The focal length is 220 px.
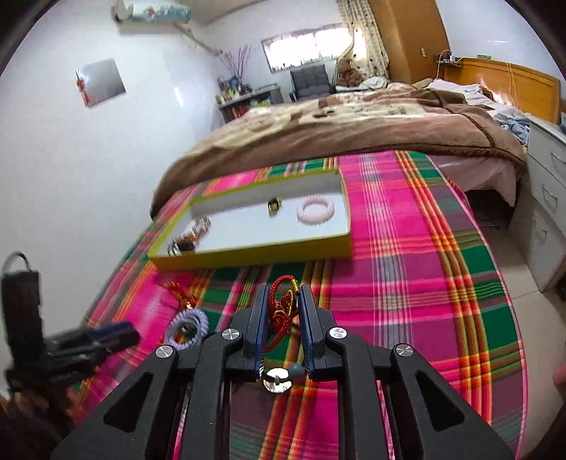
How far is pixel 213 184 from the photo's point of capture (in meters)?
0.494

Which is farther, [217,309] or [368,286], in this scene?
[217,309]

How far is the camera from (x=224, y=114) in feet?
8.083

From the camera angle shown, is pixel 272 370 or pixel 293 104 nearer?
pixel 272 370

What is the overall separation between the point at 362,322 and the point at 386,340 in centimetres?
2.7

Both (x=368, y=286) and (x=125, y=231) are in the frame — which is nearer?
(x=368, y=286)

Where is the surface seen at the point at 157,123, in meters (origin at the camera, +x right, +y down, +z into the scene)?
(-1.093, -1.004, 1.504)

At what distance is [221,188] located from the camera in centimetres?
45.7

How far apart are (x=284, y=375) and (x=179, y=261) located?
19.8cm

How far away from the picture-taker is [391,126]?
65.3 centimetres

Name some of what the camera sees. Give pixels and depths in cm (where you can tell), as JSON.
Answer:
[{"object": "pink bead bracelet", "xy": [316, 210]}, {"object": "yellow tray", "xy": [255, 257], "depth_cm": 23.6}]

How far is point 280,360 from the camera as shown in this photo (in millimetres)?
158

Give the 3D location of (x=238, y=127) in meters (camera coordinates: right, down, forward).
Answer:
(-0.243, -0.620, 1.103)

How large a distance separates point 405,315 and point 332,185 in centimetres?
21.8

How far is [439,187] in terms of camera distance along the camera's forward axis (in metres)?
0.252

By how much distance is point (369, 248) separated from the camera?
0.217 meters

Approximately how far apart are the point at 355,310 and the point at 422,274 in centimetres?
7.4

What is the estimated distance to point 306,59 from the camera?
213.1cm
